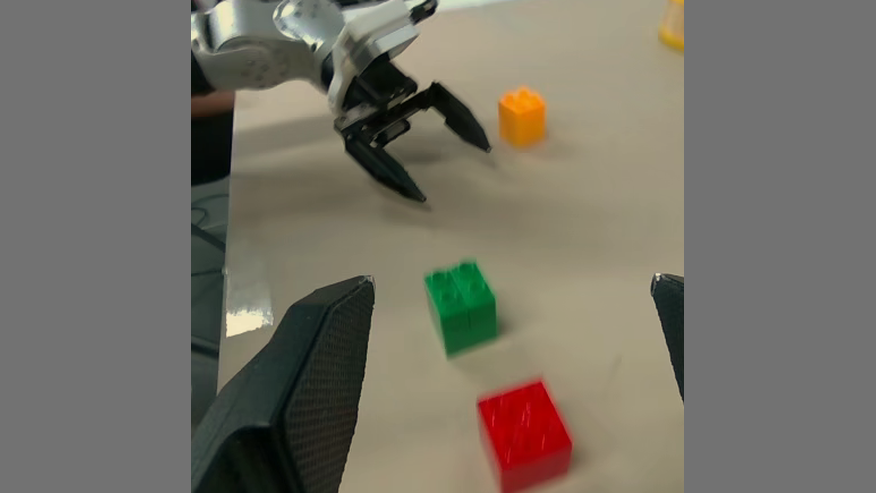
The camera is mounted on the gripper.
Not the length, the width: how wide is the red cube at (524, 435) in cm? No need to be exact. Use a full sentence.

A gripper closing on the red cube at (524, 435) needs an opening of about 3cm.

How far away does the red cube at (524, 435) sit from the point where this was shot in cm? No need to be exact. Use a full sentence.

Relative to the camera, the red cube at (524, 435) sits at a depth of 18cm.

